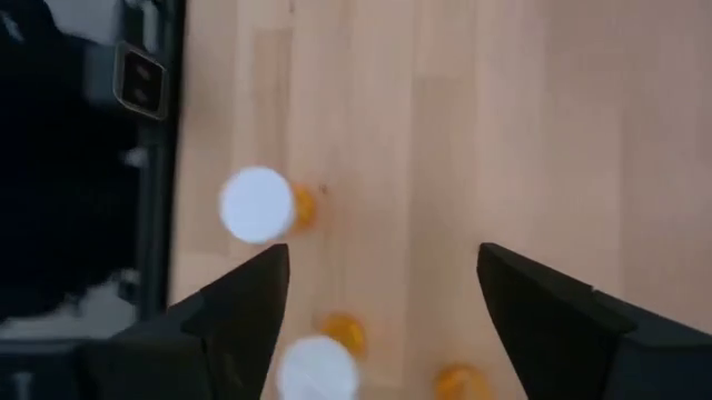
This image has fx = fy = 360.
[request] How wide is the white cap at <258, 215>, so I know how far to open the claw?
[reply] 4.4 centimetres
